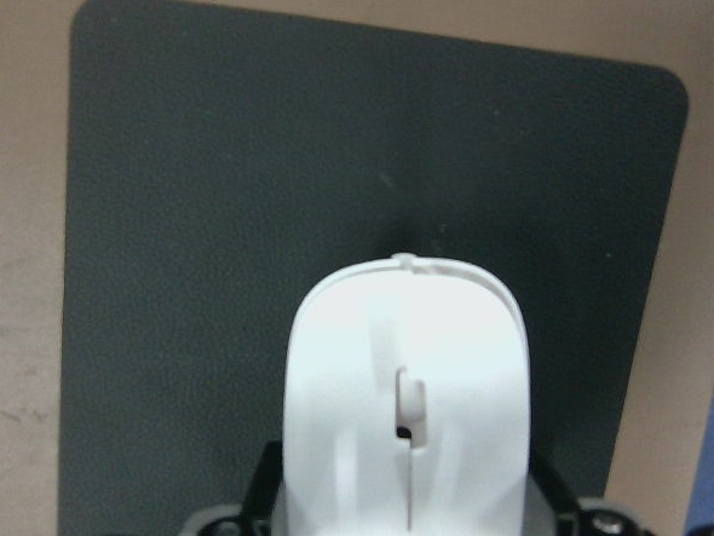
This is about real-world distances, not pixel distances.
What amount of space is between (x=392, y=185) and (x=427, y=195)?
0.010m

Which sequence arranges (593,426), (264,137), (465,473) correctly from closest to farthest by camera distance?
(465,473) < (264,137) < (593,426)

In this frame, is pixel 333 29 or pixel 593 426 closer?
pixel 333 29

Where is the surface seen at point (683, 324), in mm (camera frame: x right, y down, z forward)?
(98, 17, 167)

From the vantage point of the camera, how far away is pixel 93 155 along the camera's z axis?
149 millimetres

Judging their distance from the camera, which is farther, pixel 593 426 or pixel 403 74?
pixel 593 426

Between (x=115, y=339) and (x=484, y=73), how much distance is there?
126mm

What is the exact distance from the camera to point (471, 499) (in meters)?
0.131

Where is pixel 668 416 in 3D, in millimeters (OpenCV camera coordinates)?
(97, 46, 172)

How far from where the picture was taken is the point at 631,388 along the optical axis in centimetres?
17.0

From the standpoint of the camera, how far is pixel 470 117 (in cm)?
15.2

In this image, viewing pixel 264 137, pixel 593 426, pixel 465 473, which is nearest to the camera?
pixel 465 473

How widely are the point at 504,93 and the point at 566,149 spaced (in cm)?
2.4

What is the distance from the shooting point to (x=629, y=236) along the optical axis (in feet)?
0.527

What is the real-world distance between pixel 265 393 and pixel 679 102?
0.144 metres

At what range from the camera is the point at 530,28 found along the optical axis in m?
0.149

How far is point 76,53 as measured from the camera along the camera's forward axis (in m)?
0.144

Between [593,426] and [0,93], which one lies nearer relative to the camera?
[0,93]

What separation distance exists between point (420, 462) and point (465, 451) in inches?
0.42

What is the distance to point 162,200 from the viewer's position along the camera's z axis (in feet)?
0.500

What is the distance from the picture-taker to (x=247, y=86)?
5.83 inches

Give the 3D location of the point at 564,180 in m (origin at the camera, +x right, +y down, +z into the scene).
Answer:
(0.058, -0.025, 0.157)

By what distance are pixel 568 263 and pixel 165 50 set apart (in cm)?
12.5
